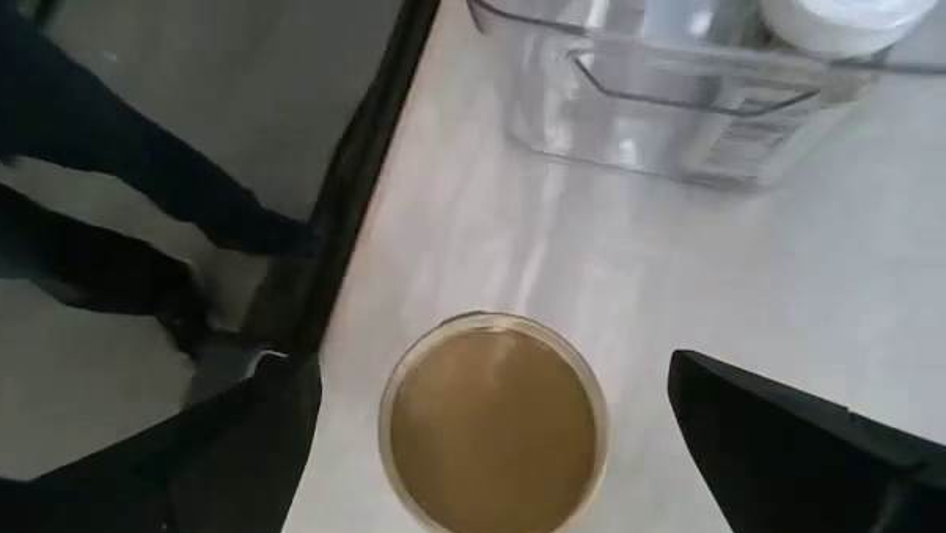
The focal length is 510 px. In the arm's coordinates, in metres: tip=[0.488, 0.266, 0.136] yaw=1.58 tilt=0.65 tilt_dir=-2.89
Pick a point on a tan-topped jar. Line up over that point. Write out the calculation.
Tan-topped jar: at (489, 428)
Where the gripper would land: (504, 379)
Error right in the image ≈ -0.004 m
Error up in the image ≈ -0.012 m
Image right, in the arm's axes = (cos(yaw), sin(yaw)) = (cos(1.58), sin(1.58)) = (-0.009, 1.000)
Image up, in the arm's axes = (-sin(yaw), cos(yaw)) = (-1.000, -0.009)
Move = error right × image right + error up × image up = -0.004 × (-0.009, 1.000) + (-0.012) × (-1.000, -0.009) = (0.012, -0.004) m
Target = tip + move = (0.488, 0.266) + (0.012, -0.004) = (0.500, 0.262) m
Distance to move = √(0.012² + (-0.004)²) = 0.013 m
Lined up before the move (within 0.02 m)? 0.013 < 0.02, so yes
